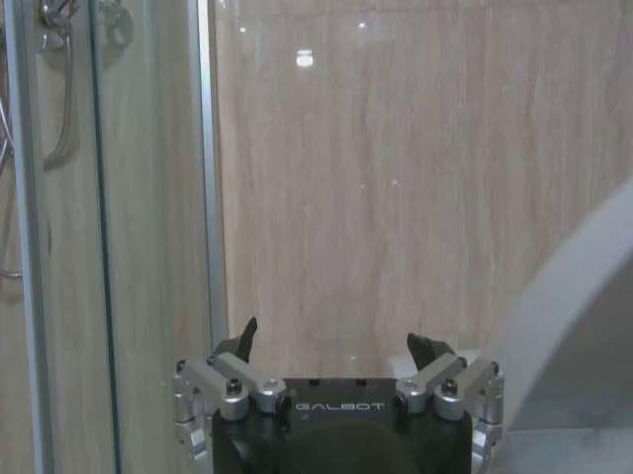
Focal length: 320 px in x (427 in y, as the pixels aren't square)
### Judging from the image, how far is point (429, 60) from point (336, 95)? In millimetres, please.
236 millimetres

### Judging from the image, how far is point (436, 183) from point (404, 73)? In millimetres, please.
218 millimetres

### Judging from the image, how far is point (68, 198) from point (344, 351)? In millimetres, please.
615 millimetres

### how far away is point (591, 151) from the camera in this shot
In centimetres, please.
79.8 centimetres

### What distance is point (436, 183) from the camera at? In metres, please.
0.806 metres

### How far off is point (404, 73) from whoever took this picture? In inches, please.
31.0 inches

